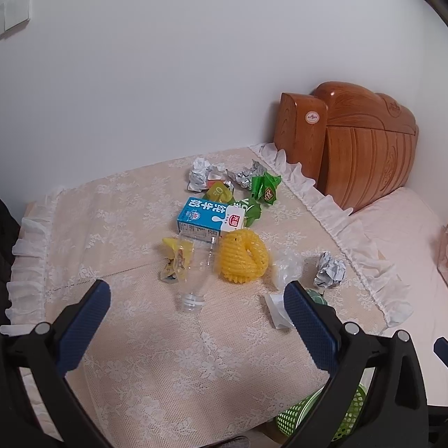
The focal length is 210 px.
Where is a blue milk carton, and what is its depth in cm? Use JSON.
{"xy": [203, 218], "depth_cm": 35.7}
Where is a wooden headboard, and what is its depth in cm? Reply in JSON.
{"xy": [357, 151], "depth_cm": 58.2}
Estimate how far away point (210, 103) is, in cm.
47.4
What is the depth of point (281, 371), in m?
0.22
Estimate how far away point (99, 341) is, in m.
0.25
